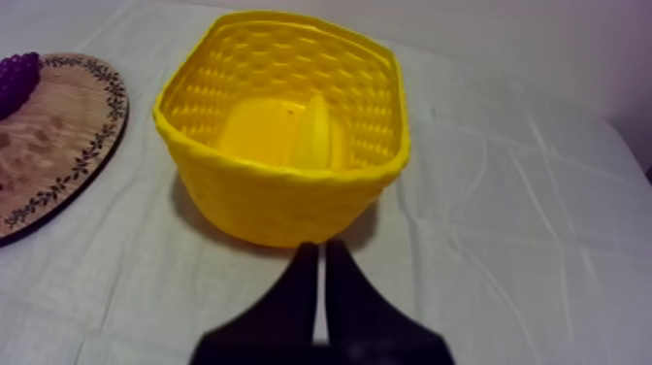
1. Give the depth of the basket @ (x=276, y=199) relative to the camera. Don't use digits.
twenty-three centimetres
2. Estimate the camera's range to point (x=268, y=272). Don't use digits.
twenty-eight centimetres
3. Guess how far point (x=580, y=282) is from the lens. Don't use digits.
thirty-five centimetres
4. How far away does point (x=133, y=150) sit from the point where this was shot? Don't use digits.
thirty-three centimetres
